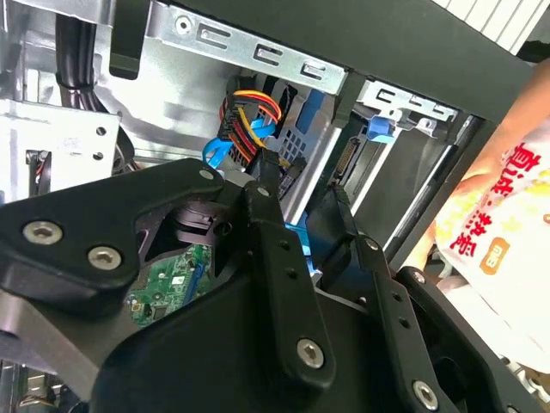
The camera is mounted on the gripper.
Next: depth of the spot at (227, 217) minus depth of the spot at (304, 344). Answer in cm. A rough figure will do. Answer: 5 cm
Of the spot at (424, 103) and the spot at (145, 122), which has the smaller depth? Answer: the spot at (424, 103)
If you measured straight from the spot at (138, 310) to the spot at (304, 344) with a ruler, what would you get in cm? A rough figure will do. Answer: 38 cm
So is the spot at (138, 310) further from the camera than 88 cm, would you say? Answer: no
